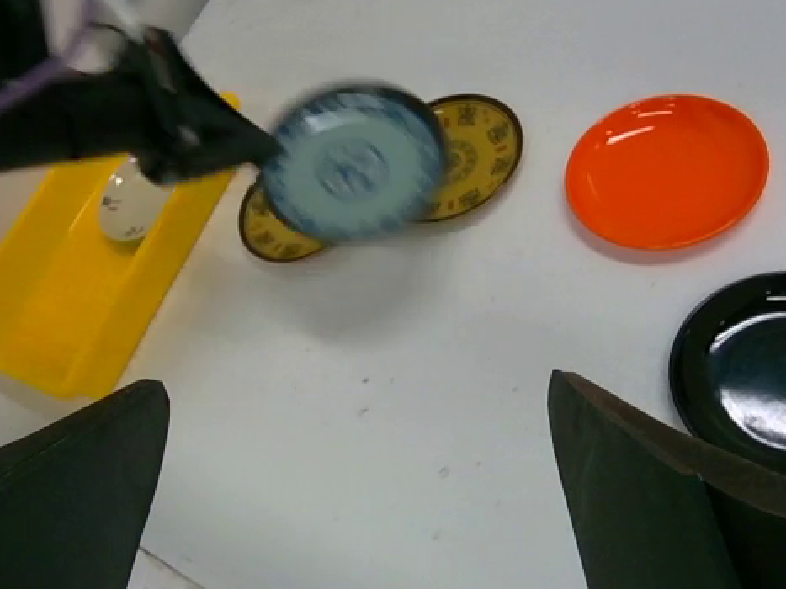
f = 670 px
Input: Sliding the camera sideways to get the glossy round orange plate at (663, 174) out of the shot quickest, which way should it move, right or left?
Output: left
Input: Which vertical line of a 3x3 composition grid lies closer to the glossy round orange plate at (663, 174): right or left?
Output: right
